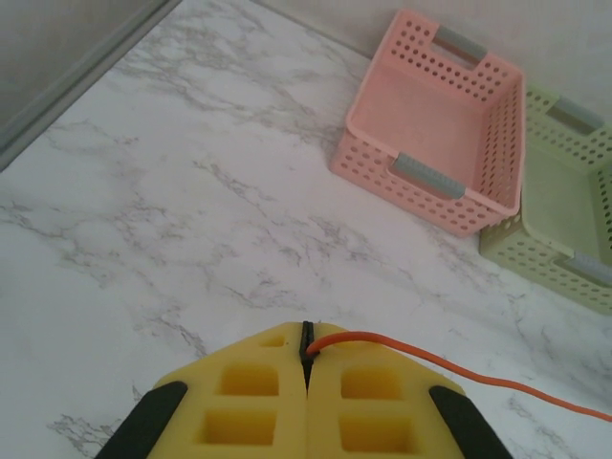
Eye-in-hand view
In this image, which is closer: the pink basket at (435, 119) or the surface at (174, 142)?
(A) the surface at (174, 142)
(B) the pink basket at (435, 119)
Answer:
A
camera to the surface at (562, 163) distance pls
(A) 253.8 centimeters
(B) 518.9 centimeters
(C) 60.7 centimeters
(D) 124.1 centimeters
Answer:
C
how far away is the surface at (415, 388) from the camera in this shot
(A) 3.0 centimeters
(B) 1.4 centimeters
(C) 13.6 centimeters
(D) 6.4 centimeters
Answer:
D
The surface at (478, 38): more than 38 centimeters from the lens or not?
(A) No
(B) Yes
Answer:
B
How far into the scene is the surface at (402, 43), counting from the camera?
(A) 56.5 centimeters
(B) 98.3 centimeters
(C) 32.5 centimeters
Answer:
A
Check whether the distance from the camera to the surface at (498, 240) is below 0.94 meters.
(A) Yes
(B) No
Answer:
A
